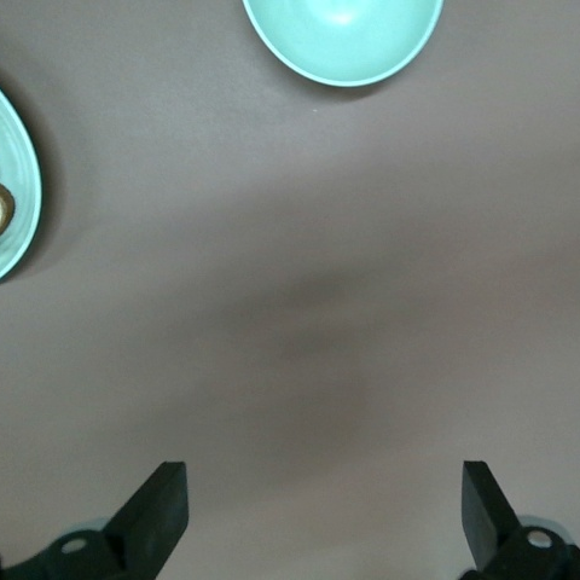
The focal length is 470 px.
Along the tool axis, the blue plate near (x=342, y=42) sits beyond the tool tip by 20 cm.
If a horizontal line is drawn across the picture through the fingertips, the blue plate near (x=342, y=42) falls above it.
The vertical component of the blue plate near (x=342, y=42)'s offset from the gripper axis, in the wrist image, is 23 cm up.
